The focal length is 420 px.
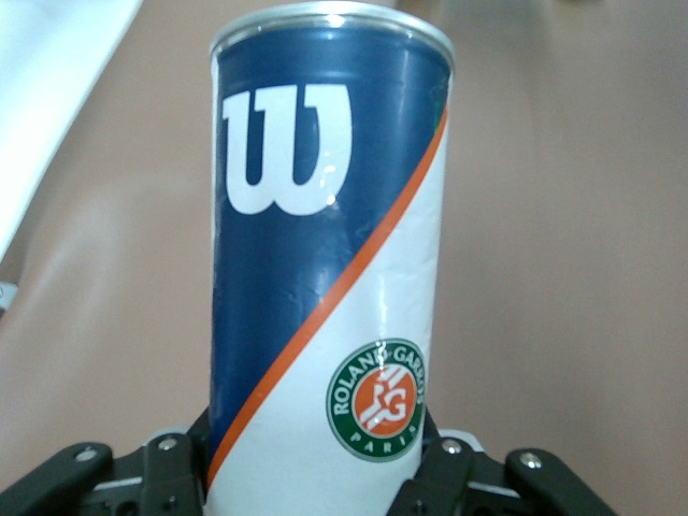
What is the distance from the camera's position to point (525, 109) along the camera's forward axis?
1.504 feet

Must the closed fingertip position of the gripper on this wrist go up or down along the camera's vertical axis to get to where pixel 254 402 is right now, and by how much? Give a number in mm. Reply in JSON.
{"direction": "up", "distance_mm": 28}

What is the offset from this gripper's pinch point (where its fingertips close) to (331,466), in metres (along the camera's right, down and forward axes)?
(0.007, -0.013, -0.064)

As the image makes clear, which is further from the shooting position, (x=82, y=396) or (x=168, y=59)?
(x=168, y=59)

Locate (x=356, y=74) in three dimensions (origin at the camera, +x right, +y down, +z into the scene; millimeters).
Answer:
(2, -41, 92)

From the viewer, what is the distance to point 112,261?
0.384m

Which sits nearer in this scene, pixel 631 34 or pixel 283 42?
pixel 283 42

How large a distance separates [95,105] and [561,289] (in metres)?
0.528

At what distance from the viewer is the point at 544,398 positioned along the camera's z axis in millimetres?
324

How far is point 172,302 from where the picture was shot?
0.365m

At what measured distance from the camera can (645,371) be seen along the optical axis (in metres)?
0.332

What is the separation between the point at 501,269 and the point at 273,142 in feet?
1.050

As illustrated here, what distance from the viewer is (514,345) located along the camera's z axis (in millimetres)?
343

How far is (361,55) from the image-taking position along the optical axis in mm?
91

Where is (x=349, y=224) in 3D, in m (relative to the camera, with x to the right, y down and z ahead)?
(0.001, -0.009, 0.097)

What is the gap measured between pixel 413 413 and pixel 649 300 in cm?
35.1

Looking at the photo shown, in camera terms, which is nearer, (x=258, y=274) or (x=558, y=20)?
(x=258, y=274)

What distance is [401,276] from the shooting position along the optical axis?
0.333ft

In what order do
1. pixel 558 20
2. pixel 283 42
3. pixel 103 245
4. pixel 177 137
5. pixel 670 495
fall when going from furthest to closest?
pixel 558 20 > pixel 177 137 > pixel 103 245 > pixel 670 495 > pixel 283 42

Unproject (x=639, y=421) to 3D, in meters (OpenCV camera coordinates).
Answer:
(0.223, 0.122, 0.316)

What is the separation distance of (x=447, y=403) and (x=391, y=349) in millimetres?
248

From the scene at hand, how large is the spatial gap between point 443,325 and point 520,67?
13.29 inches

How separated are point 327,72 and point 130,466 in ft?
0.365

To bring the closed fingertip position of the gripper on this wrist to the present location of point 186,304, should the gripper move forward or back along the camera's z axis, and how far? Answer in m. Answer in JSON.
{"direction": "forward", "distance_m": 0.200}

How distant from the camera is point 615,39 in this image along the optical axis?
0.506 meters

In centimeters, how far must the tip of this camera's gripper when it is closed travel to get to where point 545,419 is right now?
23.1

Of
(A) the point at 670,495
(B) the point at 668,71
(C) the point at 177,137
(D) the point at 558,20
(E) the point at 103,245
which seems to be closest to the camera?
(A) the point at 670,495
